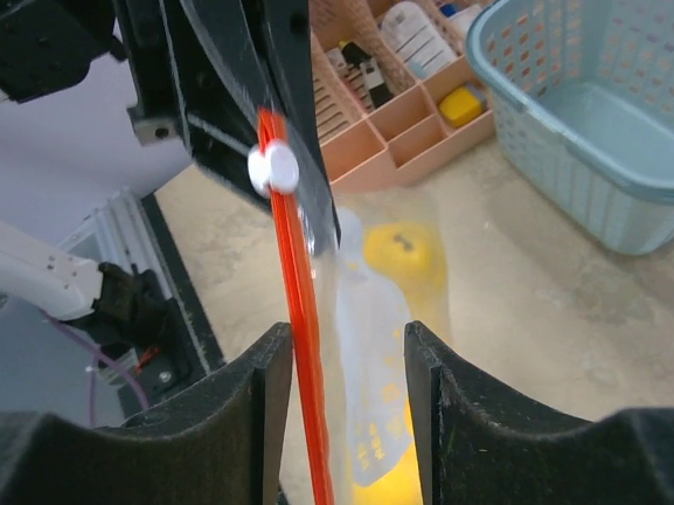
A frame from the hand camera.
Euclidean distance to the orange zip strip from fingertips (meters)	0.033
